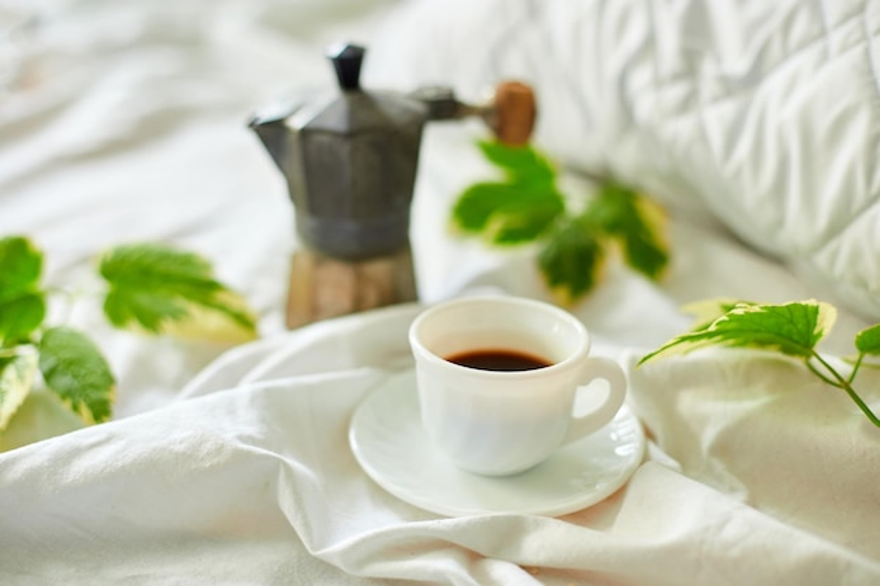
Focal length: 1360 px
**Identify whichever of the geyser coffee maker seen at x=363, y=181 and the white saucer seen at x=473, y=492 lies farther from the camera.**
geyser coffee maker

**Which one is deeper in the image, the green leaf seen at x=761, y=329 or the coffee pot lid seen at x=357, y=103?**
coffee pot lid

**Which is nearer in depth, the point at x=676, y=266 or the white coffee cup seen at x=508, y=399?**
white coffee cup seen at x=508, y=399

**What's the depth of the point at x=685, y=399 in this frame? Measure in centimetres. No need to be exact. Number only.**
63

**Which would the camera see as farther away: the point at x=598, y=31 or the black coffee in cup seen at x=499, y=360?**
point at x=598, y=31

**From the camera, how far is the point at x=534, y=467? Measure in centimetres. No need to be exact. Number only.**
62

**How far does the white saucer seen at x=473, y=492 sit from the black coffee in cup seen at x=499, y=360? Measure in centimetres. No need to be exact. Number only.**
7

